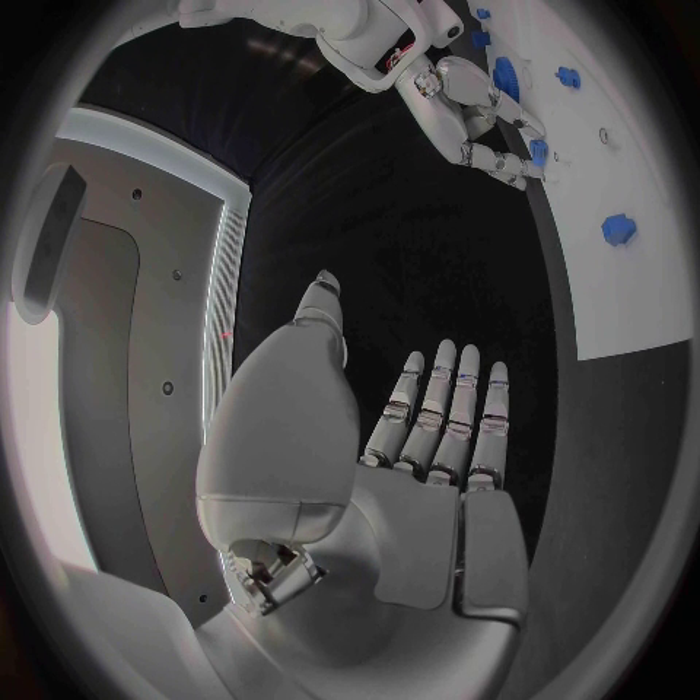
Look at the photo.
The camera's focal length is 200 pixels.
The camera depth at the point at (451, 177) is 54.9cm.
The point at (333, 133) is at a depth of 90.1cm.
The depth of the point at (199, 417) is 111.2cm.
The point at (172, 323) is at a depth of 99.2cm.
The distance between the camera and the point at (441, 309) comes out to 55.3cm.
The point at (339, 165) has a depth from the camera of 84.5cm.
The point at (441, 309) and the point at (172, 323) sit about 150.4cm from each other.
